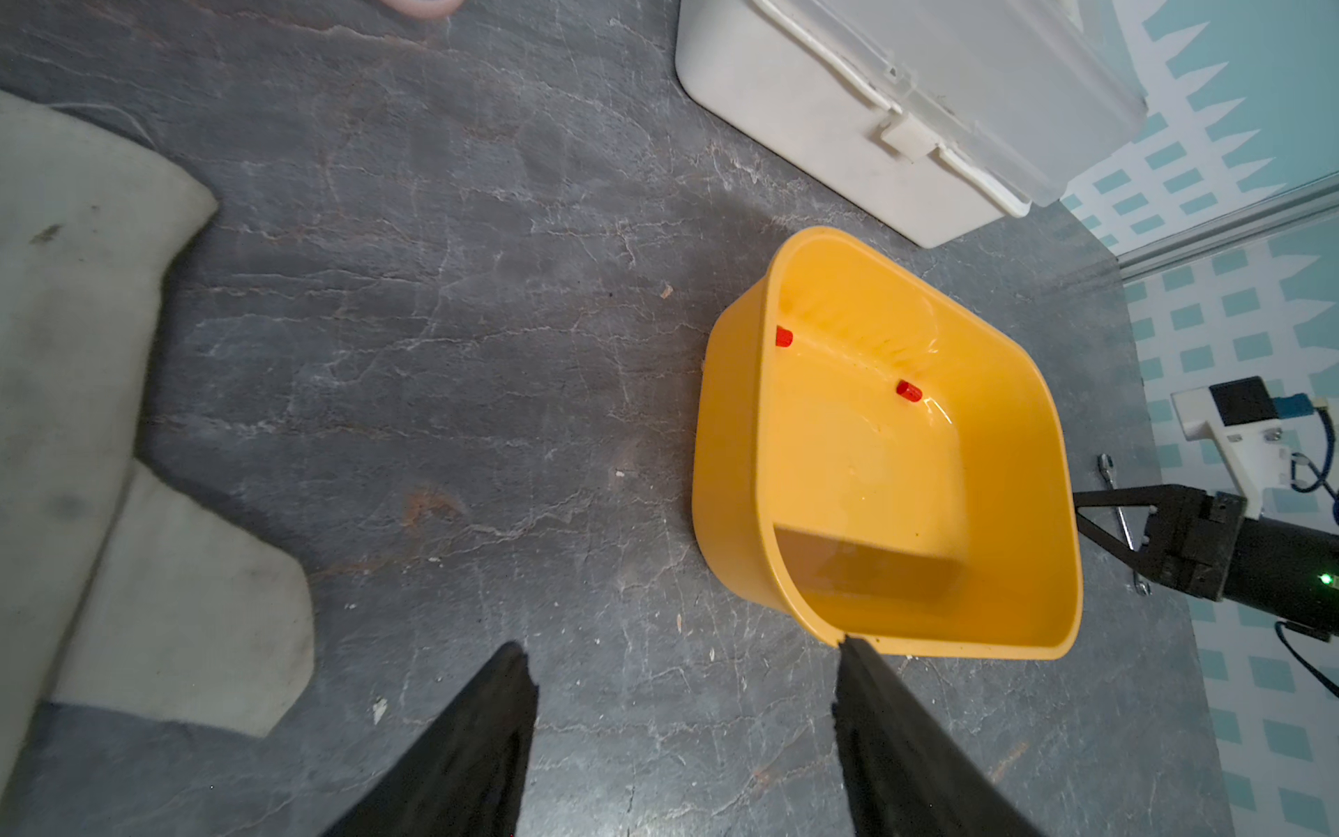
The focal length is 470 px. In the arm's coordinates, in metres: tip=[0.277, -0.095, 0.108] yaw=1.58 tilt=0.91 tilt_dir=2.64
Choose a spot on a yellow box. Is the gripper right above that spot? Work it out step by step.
Yellow box: pixel (886, 513)
Where the gripper would land: (539, 619)
Gap right in the picture: about 0.205 m
Gap up in the picture: about 0.043 m
Picture right, in the arm's axes = (cos(yaw), sin(yaw)) = (cos(1.58), sin(1.58)) = (-0.009, 1.000)
Picture up, in the arm's axes = (-sin(yaw), cos(yaw)) = (-1.000, -0.009)
Move = gap right * picture right + gap up * picture up = 0.205 * (-0.009, 1.000) + 0.043 * (-1.000, -0.009) = (-0.045, 0.205) m
Target = tip + move = (0.277, -0.095) + (-0.045, 0.205) = (0.232, 0.110) m
Distance to move = sqrt((-0.045)^2 + 0.205^2) = 0.210 m
Lined up (within 0.02 m)? 0.210 >= 0.02, so no
